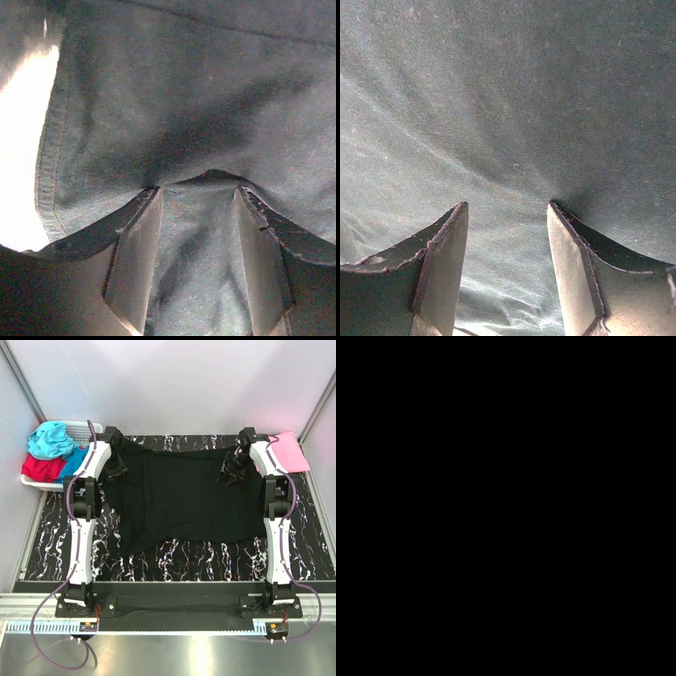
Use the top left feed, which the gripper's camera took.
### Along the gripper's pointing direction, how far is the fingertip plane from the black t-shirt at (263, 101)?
1.3cm

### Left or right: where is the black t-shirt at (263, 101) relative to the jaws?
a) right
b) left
a

